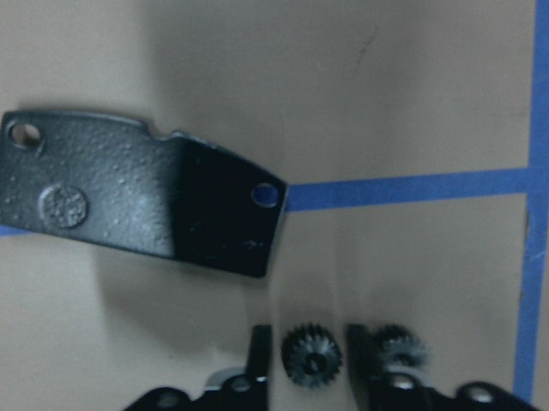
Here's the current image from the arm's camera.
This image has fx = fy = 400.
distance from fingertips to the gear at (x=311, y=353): 0.8 cm
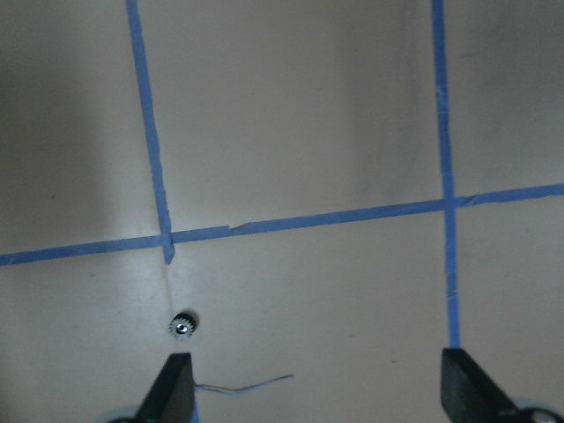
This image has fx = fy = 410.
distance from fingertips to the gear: 23.5 cm
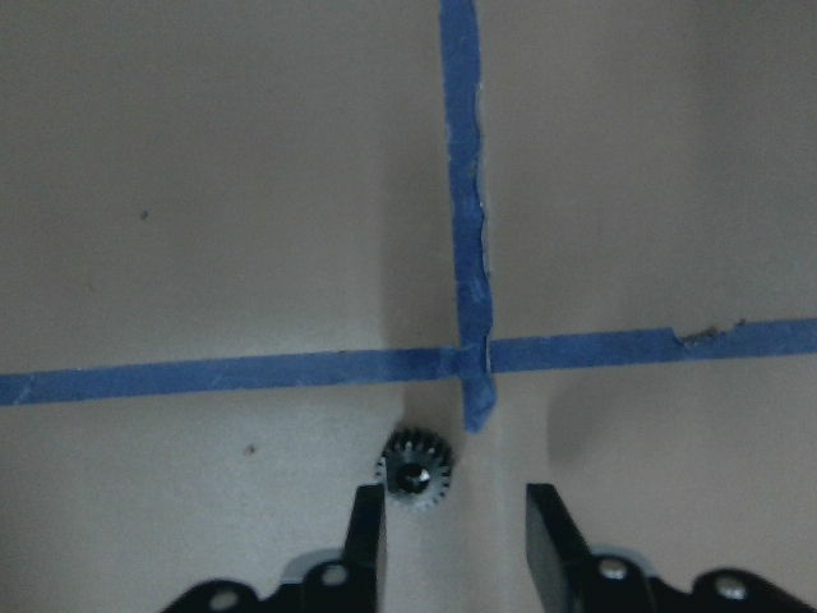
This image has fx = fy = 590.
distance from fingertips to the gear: 2.1 cm
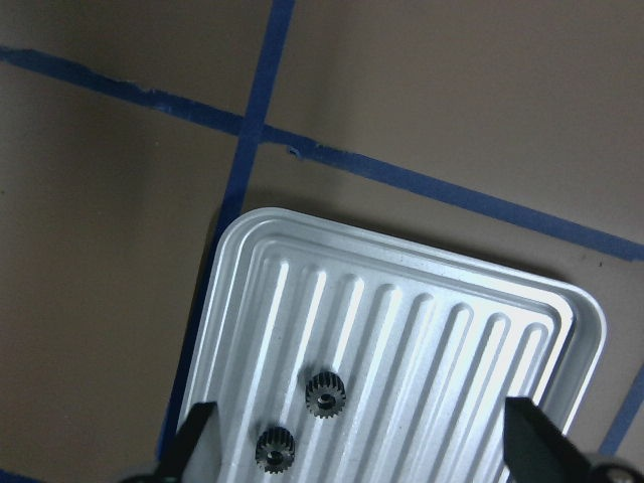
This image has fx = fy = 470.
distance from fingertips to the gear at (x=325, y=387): 8.7 cm
